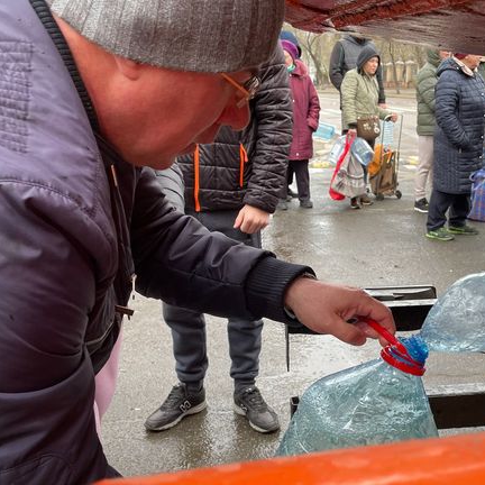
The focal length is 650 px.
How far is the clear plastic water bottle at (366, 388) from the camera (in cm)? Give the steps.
Endpoints: (275, 452), (437, 431)
Physical size ≈ 39.4 cm
Apparent size = √((437 - 275)² + (452 - 431)²) = 163 px
Depth = focal length · physical size / apparent size = 650 · 39.4 / 163 = 157.1 cm
